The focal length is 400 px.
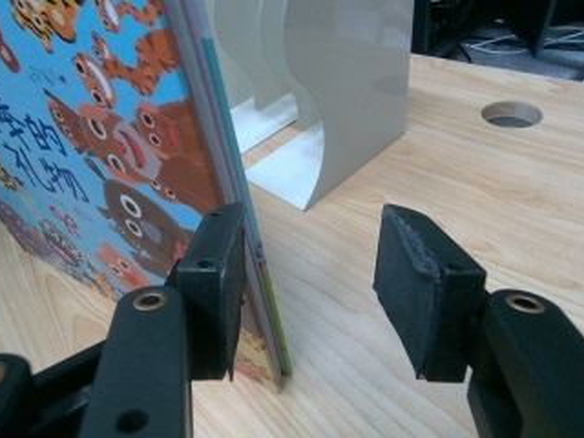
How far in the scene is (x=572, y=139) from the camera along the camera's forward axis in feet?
1.102

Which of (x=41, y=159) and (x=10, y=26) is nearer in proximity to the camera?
(x=10, y=26)

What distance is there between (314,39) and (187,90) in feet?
0.584

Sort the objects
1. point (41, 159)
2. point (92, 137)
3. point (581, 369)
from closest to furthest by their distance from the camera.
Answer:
point (581, 369) < point (92, 137) < point (41, 159)

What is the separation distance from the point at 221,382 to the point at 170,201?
129mm

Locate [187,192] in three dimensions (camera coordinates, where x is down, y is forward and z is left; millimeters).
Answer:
(-9, 127, 34)

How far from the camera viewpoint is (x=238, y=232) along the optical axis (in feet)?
0.286

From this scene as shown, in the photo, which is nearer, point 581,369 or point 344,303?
point 581,369

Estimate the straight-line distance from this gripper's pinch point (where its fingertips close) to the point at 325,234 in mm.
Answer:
187

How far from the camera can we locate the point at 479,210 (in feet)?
0.960

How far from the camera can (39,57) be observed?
0.125m

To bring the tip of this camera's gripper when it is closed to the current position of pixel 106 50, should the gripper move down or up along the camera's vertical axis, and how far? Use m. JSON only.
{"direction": "up", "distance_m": 0.047}

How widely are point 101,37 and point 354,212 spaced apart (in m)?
0.241

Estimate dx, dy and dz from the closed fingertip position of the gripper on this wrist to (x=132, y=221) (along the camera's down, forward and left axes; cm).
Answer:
(-0.5, 6.7, 7.7)

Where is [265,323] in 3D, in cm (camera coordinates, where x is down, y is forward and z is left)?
(4.7, 17.8, 1.2)

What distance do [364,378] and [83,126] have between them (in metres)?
0.184

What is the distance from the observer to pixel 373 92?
0.314 metres

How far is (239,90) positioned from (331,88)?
0.215m

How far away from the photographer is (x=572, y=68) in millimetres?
1601

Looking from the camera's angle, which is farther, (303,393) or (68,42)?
(303,393)

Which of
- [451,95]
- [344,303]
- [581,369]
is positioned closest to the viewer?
[581,369]

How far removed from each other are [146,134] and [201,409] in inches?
6.43

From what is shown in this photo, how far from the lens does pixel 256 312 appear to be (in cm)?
16.9

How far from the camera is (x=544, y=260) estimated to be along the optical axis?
9.99 inches

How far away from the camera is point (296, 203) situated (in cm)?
32.7

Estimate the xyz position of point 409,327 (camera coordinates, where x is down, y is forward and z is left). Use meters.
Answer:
(0.023, 0.085, -0.025)

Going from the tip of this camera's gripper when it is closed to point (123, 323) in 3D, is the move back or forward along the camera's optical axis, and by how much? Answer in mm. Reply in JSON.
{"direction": "back", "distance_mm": 51}
